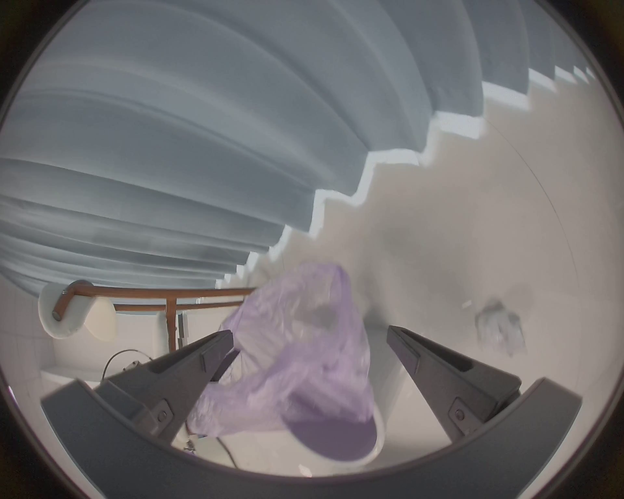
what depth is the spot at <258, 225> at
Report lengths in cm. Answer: 56.2 cm
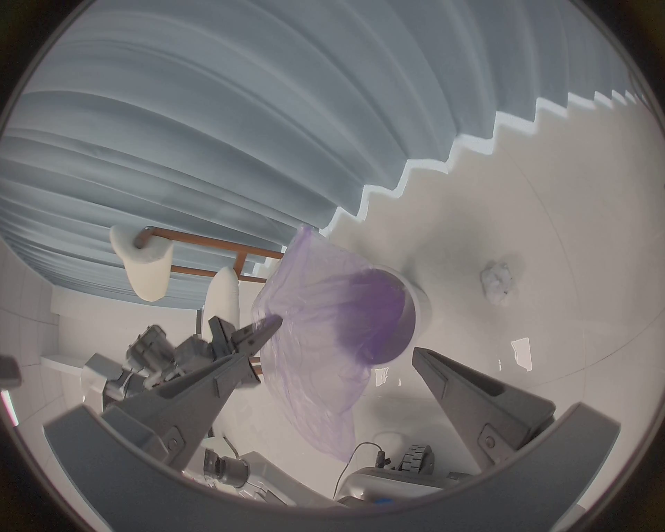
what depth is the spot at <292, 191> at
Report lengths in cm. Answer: 64.6 cm
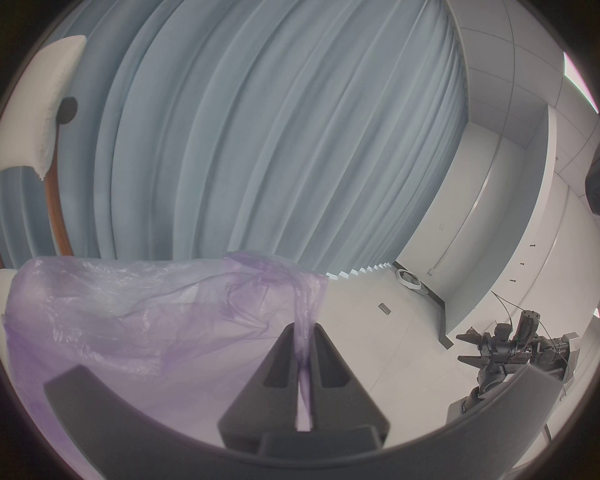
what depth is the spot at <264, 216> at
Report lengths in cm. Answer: 65.2 cm
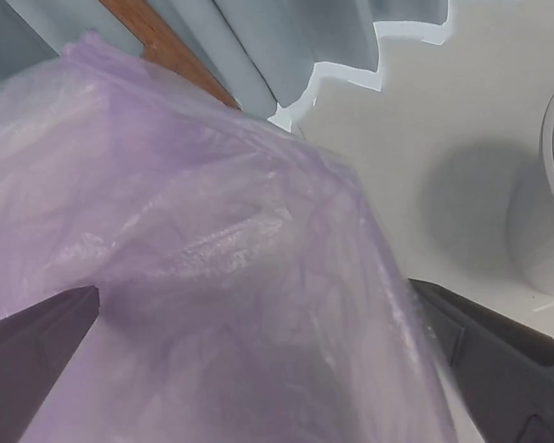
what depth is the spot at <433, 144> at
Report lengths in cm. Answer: 52.2 cm
